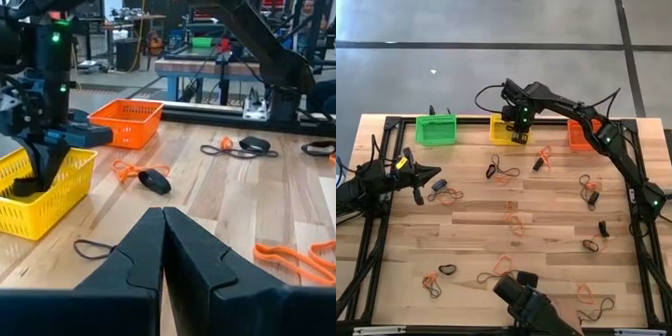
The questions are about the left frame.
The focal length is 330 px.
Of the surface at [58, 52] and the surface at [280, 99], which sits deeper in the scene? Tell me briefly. Looks like the surface at [280, 99].
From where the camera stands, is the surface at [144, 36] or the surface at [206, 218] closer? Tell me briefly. The nearer one is the surface at [206, 218].
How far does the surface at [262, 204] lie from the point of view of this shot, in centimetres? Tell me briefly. The camera is 45.1 cm from the surface at [262, 204].
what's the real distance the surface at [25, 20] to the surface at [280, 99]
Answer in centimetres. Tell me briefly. About 52.4 cm, straight-line.
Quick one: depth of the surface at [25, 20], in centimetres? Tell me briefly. Looks like 36.0 cm.
